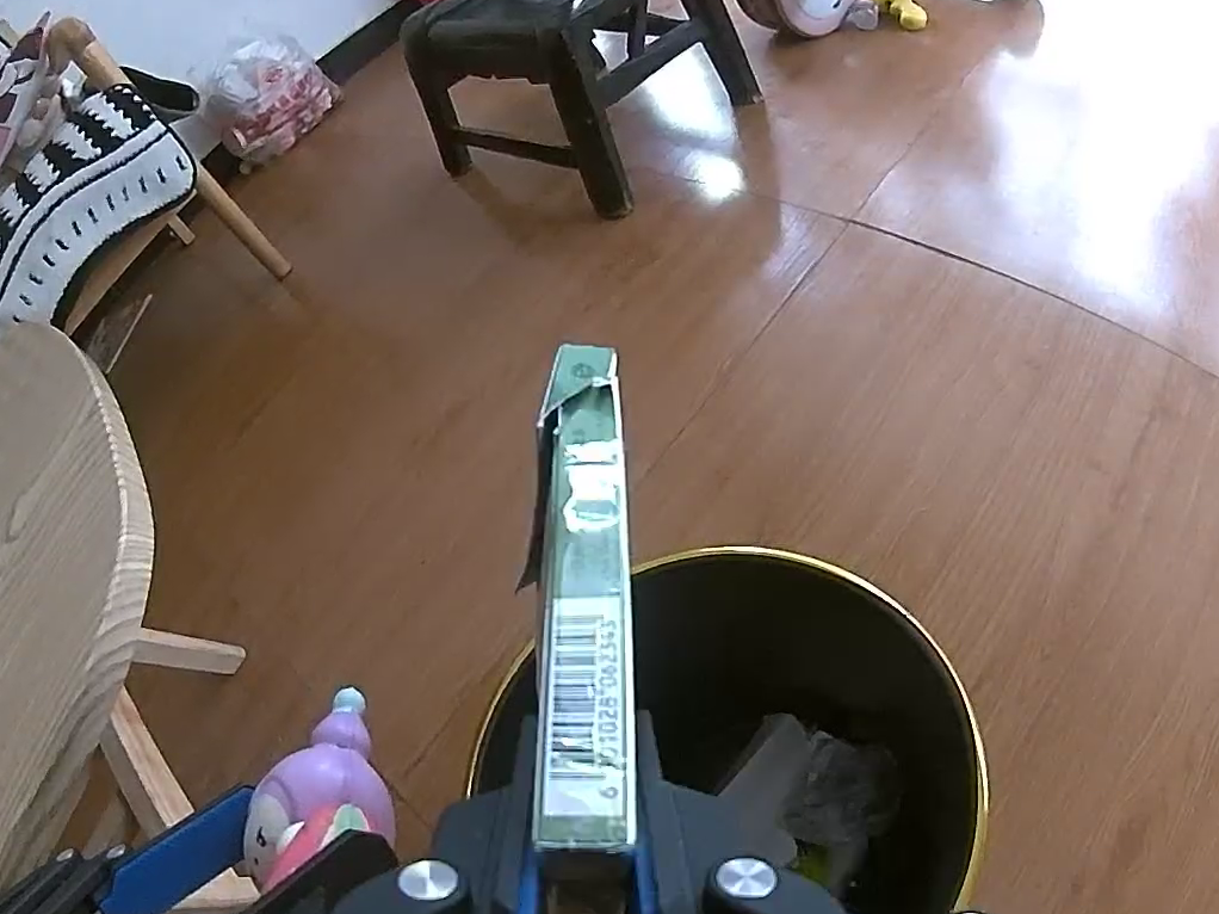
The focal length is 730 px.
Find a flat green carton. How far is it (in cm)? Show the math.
Position in the image: (583, 616)
Endpoints: (543, 599), (632, 601)
Span in pixels = √((632 - 543)² + (601 - 599)²) = 89 px
True span ≈ 1.3 cm
Distance = focal length · true span / span in pixels = 730 · 1.3 / 89 = 10.7 cm
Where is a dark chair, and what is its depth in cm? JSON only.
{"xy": [571, 43], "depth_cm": 70.7}
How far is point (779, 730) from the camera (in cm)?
50.1
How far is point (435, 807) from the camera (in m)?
0.628
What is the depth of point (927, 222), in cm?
73.3
